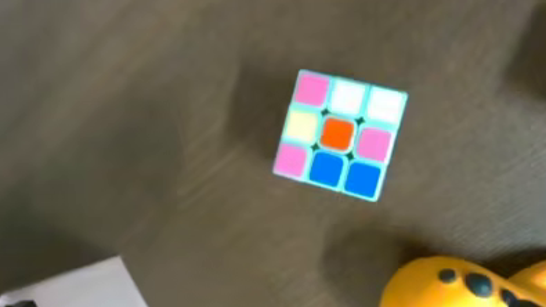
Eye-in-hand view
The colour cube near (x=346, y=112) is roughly 5.5 centimeters across.
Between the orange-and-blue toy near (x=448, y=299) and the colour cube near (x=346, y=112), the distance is 10.1 centimeters.
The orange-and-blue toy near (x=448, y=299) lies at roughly 20.7 centimeters from the camera.
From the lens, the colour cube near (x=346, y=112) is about 22.5 centimeters away.
